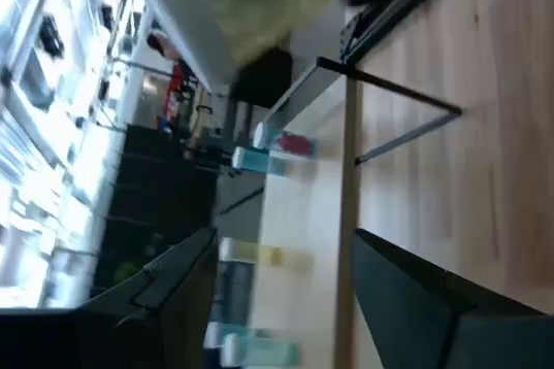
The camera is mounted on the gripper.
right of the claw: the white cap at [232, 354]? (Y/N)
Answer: N
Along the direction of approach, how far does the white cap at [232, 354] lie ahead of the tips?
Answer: 0.121 meters
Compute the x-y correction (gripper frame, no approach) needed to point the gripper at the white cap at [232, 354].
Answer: left by 0.033 meters, down by 0.176 meters
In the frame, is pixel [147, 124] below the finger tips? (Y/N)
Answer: N
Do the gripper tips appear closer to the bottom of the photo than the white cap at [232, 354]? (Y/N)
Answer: N
